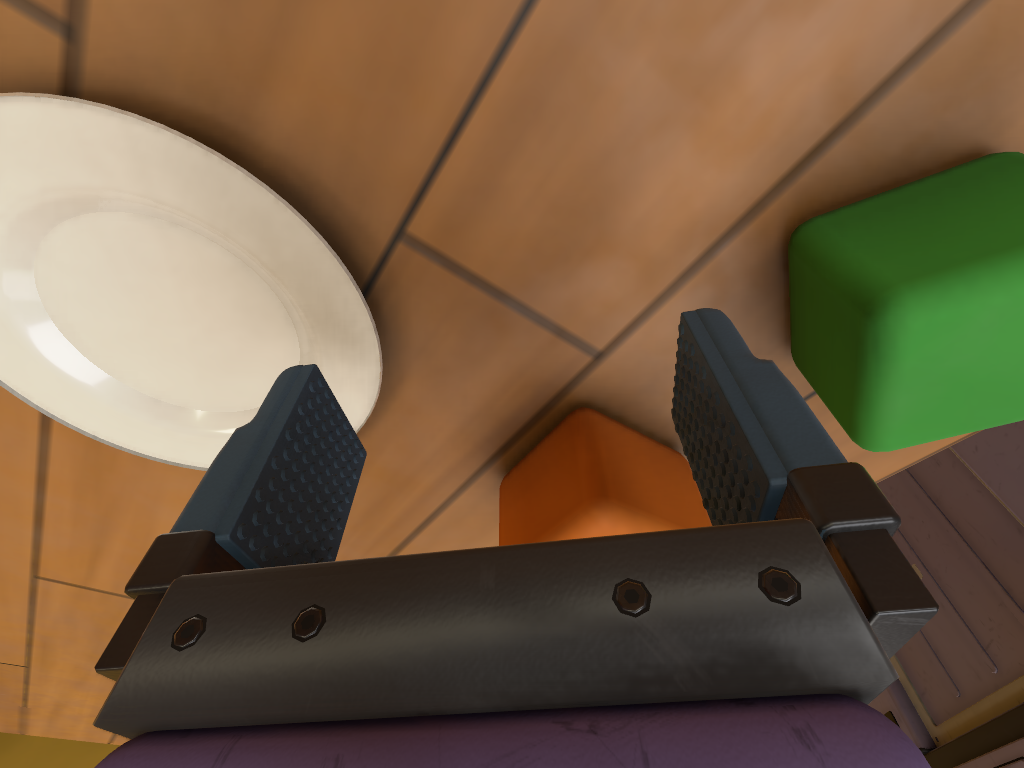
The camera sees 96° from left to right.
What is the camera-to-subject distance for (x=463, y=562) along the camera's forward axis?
2.58 inches

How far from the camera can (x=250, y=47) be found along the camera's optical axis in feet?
0.39

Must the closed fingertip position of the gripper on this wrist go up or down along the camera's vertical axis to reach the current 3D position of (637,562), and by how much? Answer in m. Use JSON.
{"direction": "down", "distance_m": 0.022}

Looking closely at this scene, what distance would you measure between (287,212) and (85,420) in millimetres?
140

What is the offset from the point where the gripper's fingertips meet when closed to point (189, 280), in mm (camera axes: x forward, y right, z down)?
(25, -107, -37)

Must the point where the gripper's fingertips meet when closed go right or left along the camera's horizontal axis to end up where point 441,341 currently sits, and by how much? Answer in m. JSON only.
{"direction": "left", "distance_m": 0.025}

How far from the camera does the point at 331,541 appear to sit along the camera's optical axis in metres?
0.12

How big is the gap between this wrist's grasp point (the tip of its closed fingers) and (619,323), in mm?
67

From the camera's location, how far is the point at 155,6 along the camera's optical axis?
113mm

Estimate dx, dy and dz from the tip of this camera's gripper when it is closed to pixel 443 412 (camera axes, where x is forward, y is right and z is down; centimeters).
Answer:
(7.5, -2.8, 1.1)

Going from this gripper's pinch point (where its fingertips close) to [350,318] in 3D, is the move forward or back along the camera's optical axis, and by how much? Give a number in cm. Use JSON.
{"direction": "forward", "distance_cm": 2.8}

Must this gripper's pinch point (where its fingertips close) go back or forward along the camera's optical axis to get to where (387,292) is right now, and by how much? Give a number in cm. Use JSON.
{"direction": "forward", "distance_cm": 3.5}

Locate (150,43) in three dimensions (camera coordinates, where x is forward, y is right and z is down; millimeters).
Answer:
(118, -92, -87)

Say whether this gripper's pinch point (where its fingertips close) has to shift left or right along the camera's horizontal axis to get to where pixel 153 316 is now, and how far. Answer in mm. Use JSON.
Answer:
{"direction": "left", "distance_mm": 126}

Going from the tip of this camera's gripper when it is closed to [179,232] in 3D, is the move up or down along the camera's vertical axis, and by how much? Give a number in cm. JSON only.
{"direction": "up", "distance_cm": 5.0}

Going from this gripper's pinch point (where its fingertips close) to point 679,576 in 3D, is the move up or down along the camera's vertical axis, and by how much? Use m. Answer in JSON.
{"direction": "down", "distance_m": 0.023}

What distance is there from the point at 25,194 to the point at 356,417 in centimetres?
11.7

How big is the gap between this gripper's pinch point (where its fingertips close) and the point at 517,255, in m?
0.05

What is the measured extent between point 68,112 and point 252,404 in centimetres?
11.0

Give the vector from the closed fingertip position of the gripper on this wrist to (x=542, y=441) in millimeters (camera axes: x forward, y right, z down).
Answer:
(81, 16, 24)
